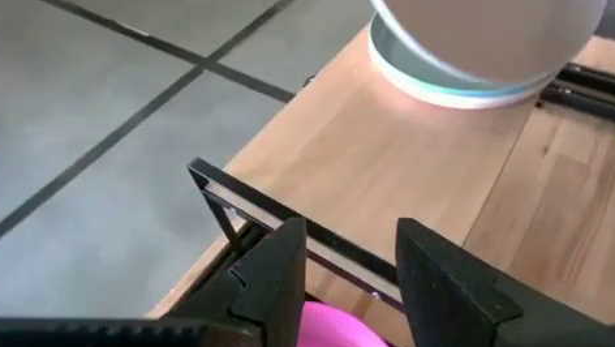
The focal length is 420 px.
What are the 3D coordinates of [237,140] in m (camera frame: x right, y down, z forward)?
(-0.297, -0.143, 1.818)

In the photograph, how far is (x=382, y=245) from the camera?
299 millimetres

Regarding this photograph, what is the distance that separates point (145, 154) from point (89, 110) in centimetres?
48.1

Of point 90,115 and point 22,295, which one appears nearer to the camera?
point 22,295

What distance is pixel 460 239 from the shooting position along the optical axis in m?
0.295

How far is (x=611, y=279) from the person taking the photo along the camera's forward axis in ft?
1.346

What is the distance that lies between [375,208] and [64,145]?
6.413 ft

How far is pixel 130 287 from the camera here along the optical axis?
56.46 inches

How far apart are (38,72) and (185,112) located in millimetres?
984

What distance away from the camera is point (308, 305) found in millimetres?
399

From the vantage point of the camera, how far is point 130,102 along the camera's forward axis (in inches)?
80.69

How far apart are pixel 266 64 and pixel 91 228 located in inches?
43.37

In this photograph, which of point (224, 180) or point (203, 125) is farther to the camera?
point (203, 125)

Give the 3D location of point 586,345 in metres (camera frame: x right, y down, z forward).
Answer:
(0.029, 0.018, 0.043)

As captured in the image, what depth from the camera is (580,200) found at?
1.543ft

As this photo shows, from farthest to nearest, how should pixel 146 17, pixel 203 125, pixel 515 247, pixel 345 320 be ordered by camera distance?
pixel 146 17
pixel 203 125
pixel 515 247
pixel 345 320

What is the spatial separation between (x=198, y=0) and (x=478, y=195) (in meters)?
2.663

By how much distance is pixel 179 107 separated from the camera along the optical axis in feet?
6.516

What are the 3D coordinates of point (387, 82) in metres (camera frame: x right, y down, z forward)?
(0.078, -0.088, 0.405)

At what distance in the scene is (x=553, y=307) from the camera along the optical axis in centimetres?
6.3

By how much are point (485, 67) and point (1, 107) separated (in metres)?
2.478

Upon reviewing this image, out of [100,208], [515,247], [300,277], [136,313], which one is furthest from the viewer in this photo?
[100,208]

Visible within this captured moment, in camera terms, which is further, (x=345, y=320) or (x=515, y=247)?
(x=515, y=247)
